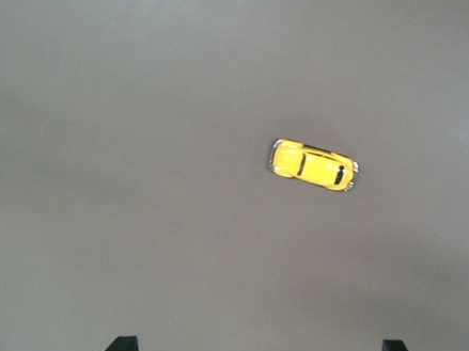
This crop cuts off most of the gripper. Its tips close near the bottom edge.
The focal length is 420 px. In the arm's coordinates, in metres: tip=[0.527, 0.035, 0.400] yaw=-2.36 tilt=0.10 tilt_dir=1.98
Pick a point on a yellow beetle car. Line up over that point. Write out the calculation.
Yellow beetle car: pixel (294, 159)
Spot straight below the gripper: (291, 179)
Gap right in the picture ≈ 0.006 m
Gap up in the picture ≈ 0.031 m
Picture right, in the arm's axes = (cos(yaw), sin(yaw)) = (cos(-2.36), sin(-2.36)) = (-0.710, -0.704)
Picture up, in the arm's axes = (-sin(yaw), cos(yaw)) = (0.704, -0.710)
Move = gap right * picture right + gap up * picture up = 0.006 * (-0.710, -0.704) + 0.031 * (0.704, -0.710) = (0.018, -0.026) m
Goal = tip + move = (0.527, 0.035) + (0.018, -0.026) = (0.545, 0.009) m
Distance to move = sqrt(0.018^2 + (-0.026)^2) = 0.032 m
Lined up already (within 0.02 m)? 0.032 >= 0.02, so no
